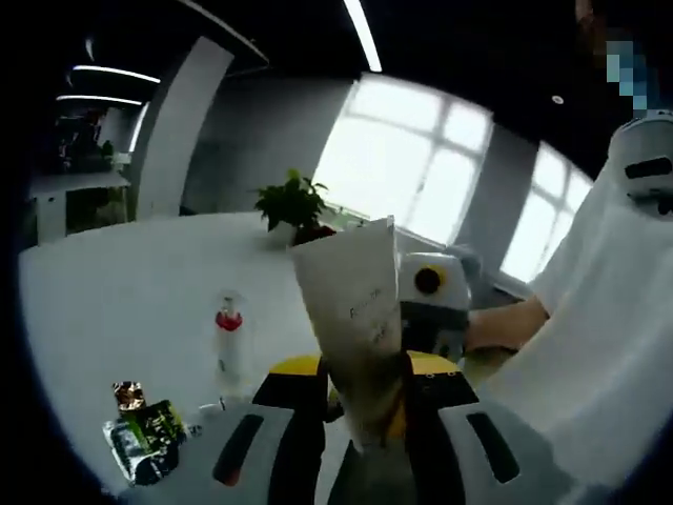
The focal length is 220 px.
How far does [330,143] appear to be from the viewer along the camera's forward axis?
7.426 ft

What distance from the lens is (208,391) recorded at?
0.261 meters

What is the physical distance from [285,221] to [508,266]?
2.293 metres

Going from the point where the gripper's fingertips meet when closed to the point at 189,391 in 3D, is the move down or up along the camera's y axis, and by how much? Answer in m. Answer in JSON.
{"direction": "down", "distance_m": 0.168}

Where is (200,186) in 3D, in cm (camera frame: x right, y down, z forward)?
(-239.8, -110.5, 263.5)

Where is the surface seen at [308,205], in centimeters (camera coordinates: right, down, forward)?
(-23.5, -25.6, 102.4)

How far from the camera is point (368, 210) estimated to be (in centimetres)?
234.6

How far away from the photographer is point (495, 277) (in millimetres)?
2110

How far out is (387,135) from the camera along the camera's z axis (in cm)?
212.5

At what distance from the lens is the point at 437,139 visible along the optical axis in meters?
2.013

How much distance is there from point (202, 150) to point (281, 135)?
1.495 m

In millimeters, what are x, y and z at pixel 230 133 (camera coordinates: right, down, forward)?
(-1778, -1764, 2373)

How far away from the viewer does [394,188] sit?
7.352 feet

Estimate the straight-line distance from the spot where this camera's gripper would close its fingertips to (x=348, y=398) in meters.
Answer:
0.032

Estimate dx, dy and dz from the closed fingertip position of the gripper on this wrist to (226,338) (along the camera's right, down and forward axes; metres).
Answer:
(-0.196, 0.068, 0.155)

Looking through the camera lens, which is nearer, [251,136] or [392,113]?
[392,113]

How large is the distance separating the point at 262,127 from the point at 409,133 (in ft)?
5.957

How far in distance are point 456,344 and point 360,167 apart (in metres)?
2.349

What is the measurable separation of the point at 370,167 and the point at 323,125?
0.763 m

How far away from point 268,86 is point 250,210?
176.3 centimetres

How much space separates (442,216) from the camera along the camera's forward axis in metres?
2.203

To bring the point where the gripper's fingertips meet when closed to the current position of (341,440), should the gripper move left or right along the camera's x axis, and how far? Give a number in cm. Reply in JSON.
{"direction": "left", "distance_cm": 2.5}

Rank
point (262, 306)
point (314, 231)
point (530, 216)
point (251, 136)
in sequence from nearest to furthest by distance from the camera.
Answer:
1. point (262, 306)
2. point (314, 231)
3. point (530, 216)
4. point (251, 136)

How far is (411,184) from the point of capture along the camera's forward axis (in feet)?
7.199

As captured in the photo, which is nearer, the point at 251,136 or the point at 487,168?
the point at 487,168

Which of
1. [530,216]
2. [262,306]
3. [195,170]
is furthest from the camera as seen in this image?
[195,170]

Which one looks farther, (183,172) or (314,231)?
(183,172)
